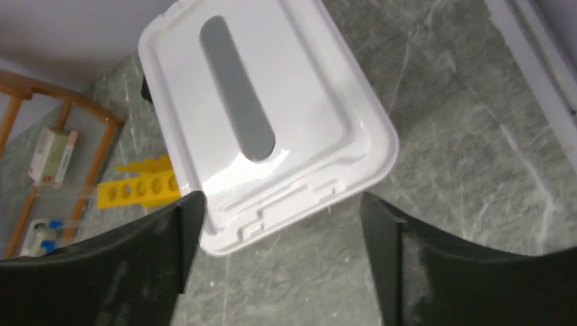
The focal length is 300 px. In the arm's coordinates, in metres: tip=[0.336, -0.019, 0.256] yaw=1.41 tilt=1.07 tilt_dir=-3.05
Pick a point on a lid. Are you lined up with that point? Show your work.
Lid: at (279, 132)
Spot straight below the gripper: (339, 201)
Gap right in the image: about -0.051 m
Gap up in the image: about 0.061 m
Image right, in the arm's axes = (cos(yaw), sin(yaw)) = (cos(1.41), sin(1.41)) = (0.160, 0.987)
Image up, in the arm's axes = (-sin(yaw), cos(yaw)) = (-0.987, 0.160)
Move = gap right * image right + gap up * image up = -0.051 * (0.160, 0.987) + 0.061 * (-0.987, 0.160) = (-0.068, -0.041) m
Goal = tip + move = (0.336, -0.019) + (-0.068, -0.041) = (0.268, -0.060) m
Distance to move = sqrt((-0.068)^2 + (-0.041)^2) = 0.079 m
Lined up (within 0.02 m)? 0.079 >= 0.02, so no
